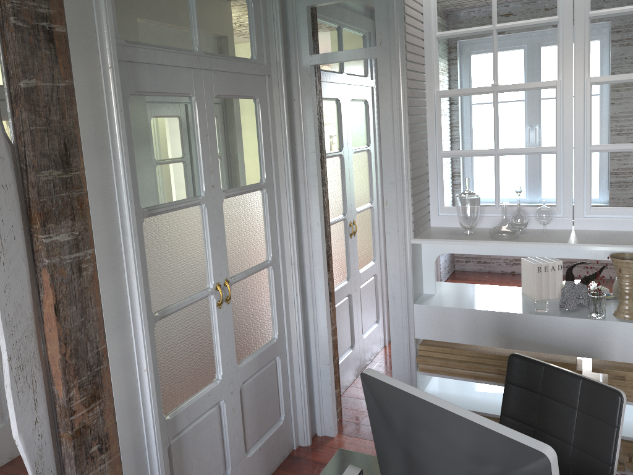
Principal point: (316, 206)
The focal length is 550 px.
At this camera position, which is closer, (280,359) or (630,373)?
(630,373)

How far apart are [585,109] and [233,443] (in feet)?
7.69

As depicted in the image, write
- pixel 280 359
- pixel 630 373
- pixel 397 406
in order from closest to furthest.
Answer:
pixel 397 406 < pixel 630 373 < pixel 280 359

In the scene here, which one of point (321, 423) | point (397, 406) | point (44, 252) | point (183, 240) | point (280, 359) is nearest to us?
point (397, 406)

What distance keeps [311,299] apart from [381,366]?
131cm

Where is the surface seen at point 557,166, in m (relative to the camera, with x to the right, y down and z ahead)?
(1.22, -0.20, 2.76)

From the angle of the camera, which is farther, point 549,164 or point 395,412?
point 549,164

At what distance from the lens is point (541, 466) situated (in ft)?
3.17

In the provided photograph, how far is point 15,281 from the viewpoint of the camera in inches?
63.1

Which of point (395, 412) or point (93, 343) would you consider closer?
point (395, 412)

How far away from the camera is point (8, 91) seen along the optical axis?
1.59m

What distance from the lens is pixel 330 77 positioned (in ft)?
11.5

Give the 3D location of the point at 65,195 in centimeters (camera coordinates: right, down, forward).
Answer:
(-78, -3, 170)

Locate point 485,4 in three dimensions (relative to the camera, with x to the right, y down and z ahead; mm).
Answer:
(870, -1041, 2817)

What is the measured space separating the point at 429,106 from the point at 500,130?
398 millimetres

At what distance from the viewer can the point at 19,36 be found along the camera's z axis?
1.56 meters

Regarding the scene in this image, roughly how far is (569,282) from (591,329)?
10.2 inches

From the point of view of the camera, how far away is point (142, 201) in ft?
6.82

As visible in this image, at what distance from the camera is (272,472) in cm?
291

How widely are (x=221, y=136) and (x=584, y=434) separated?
184 cm

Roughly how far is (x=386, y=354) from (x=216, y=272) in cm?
228

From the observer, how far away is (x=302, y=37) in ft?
9.53

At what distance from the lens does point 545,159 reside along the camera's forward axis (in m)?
2.81
